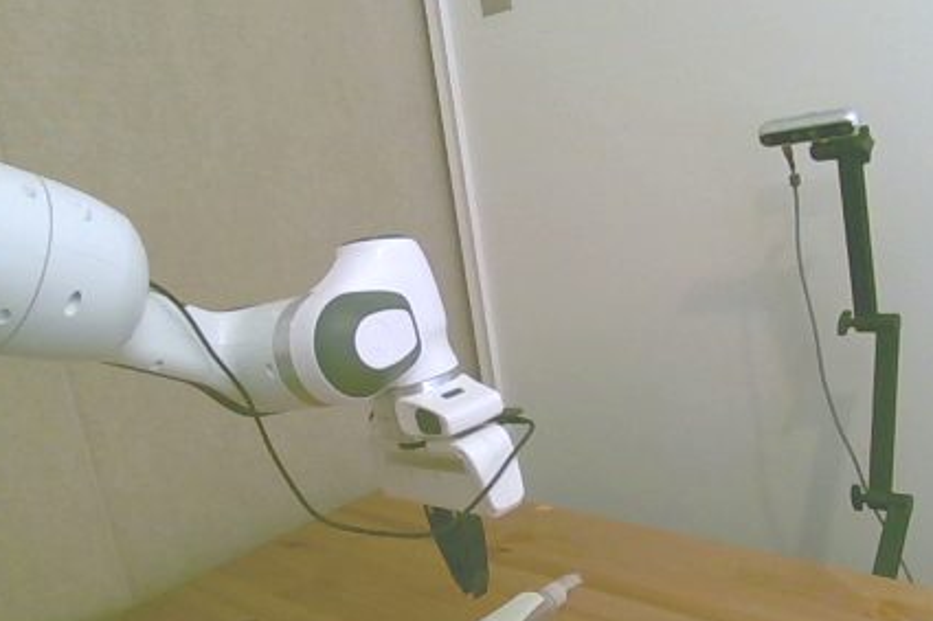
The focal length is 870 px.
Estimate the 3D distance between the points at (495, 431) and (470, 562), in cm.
14.8
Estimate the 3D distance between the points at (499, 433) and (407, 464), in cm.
12.6
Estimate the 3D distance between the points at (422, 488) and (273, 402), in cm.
16.9
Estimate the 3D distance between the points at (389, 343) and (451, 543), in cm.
23.0
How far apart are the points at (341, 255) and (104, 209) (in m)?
0.240
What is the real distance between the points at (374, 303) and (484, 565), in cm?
28.7
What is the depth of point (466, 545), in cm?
81.5
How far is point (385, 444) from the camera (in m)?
0.853
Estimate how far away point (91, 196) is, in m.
0.526
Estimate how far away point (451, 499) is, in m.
0.790
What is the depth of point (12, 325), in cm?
48.6
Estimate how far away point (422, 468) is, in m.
0.813
